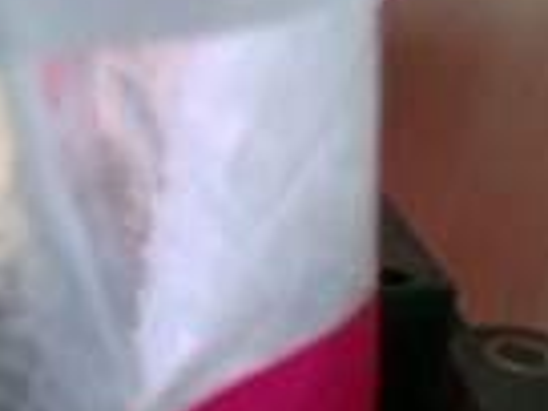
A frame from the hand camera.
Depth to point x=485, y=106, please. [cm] 14.9
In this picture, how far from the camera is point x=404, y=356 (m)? 0.083
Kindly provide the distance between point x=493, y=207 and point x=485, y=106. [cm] 1.7
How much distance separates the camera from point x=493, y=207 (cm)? 14.5
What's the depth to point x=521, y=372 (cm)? 7.9
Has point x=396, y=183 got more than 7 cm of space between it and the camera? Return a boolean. true
